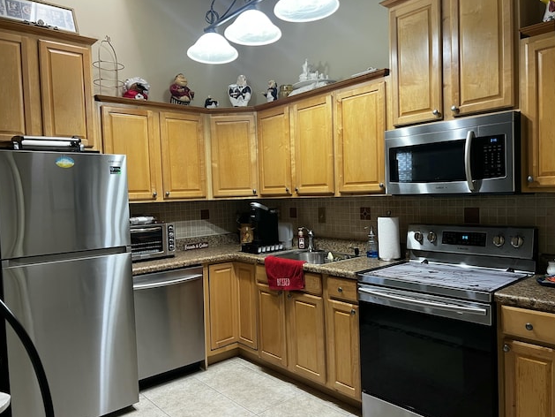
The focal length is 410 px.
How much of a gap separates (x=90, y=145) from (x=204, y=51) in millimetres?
998

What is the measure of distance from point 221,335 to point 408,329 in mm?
1693

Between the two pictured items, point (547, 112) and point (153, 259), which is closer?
point (547, 112)

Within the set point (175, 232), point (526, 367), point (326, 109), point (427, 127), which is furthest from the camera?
point (175, 232)

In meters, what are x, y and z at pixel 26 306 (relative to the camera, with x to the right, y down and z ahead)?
(-1.39, 0.54, 2.28)

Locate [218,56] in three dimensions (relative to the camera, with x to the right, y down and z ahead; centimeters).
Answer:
(-39, -101, 273)

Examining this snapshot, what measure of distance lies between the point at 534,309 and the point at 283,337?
169cm

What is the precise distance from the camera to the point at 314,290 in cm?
270

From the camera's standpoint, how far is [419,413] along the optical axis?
2.12 metres

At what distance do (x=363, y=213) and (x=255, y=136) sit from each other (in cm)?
117

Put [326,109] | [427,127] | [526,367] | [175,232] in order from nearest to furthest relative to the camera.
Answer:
[526,367], [427,127], [326,109], [175,232]

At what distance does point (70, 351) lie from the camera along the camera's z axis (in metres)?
2.43

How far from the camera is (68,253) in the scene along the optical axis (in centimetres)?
243

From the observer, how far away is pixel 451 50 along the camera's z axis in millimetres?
2200

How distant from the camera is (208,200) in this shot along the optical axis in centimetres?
361

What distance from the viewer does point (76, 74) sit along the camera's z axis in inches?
107

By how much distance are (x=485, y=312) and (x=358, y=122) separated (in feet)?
4.65

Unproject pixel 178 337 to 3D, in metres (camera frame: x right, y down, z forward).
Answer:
(-0.74, 0.97, 3.07)

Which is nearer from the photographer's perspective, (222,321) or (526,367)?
(526,367)

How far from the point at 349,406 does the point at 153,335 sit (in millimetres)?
1440

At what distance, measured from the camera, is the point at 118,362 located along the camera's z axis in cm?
263

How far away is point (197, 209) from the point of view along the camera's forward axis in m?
3.85

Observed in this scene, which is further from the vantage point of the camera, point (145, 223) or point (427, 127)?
point (145, 223)
